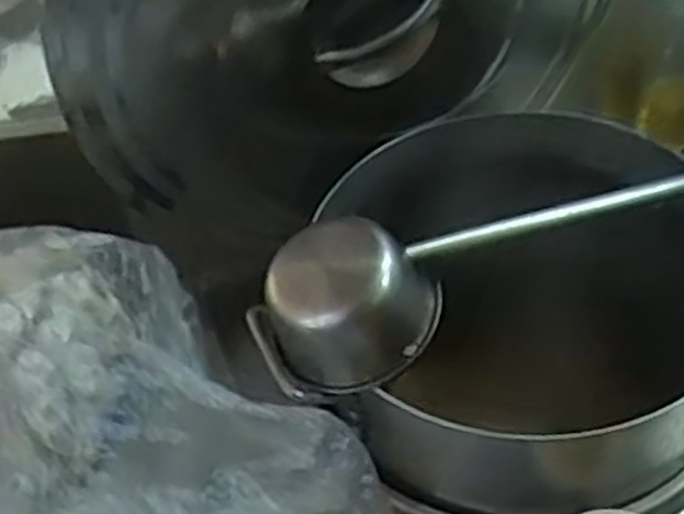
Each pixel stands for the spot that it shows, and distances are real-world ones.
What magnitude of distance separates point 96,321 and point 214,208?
29.0 cm

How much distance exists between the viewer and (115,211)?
1022 millimetres

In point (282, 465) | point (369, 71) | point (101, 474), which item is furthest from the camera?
point (369, 71)

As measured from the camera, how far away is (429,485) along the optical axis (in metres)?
0.759

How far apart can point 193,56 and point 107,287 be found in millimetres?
288

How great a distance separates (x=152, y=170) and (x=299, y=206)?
0.171 m

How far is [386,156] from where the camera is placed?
0.891 meters

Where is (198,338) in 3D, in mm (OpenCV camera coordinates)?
(-120, 68, 808)

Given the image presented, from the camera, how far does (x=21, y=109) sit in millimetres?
1251

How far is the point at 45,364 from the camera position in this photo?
0.634 meters

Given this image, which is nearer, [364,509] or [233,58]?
[364,509]

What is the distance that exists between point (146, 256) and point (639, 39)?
516mm

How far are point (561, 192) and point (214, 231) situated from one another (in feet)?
1.165

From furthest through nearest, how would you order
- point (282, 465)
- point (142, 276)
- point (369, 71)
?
point (369, 71) → point (142, 276) → point (282, 465)

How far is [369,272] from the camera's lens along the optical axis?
0.708 meters

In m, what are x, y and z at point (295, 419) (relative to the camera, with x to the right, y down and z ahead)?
(-0.033, 0.115, 0.679)

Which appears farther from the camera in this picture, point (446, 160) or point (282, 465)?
point (446, 160)

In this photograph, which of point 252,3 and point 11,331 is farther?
point 252,3

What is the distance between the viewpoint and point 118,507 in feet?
1.982

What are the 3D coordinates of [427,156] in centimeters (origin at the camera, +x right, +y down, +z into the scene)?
(8.2, -9.6, 91.0)

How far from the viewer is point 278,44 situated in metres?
0.911

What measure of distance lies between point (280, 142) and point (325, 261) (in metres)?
0.257

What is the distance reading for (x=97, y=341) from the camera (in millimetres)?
671
